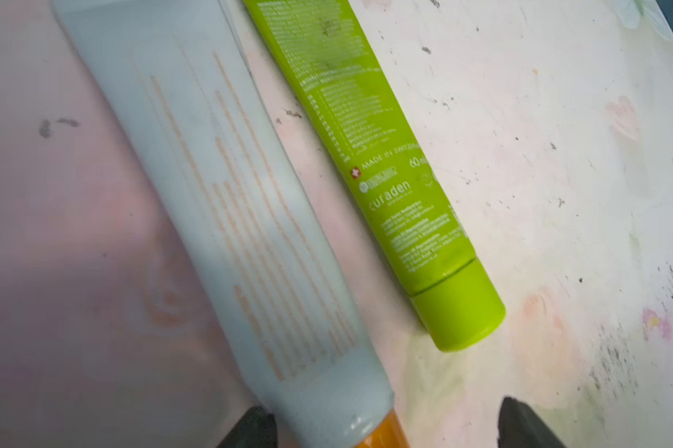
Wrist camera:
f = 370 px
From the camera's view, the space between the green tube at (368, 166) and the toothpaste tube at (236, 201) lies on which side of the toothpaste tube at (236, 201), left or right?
right
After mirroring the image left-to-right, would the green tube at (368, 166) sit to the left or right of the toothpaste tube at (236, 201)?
left
